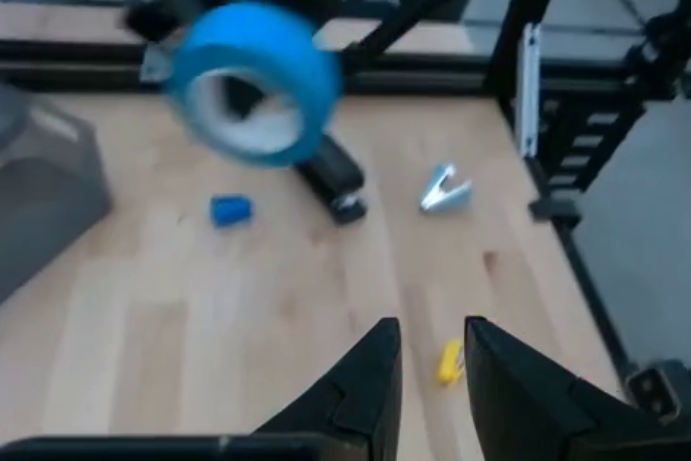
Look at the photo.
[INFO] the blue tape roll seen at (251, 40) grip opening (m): 0.06
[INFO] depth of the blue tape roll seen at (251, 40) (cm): 16
